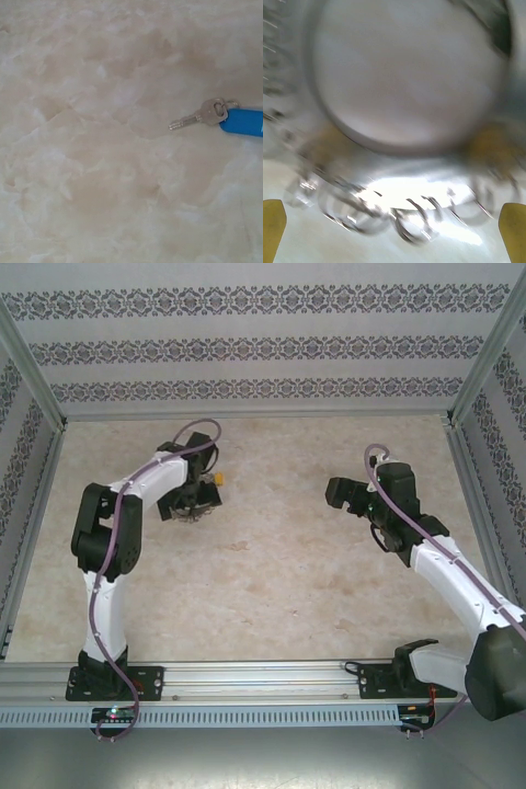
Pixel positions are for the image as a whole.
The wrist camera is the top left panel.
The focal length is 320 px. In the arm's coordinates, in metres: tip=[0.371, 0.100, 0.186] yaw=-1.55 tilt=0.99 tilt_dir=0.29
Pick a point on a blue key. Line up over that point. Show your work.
Blue key: pixel (238, 120)
Spot straight below the gripper: (215, 246)
Gap right in the picture ≈ 0.032 m
Gap up in the picture ≈ 0.094 m
Picture right, in the arm's axes = (cos(yaw), sin(yaw)) = (cos(-1.55), sin(-1.55)) = (0.021, -1.000)
Picture up, in the arm's axes = (-sin(yaw), cos(yaw)) = (1.000, 0.021)
Move = gap right * picture right + gap up * picture up = 0.032 * (0.021, -1.000) + 0.094 * (1.000, 0.021) = (0.095, -0.030) m
Target = tip + move = (0.371, 0.100) + (0.095, -0.030) = (0.466, 0.070) m
Distance to move = sqrt(0.095^2 + (-0.030)^2) = 0.100 m
Lined up already (within 0.02 m)? 0.100 >= 0.02, so no
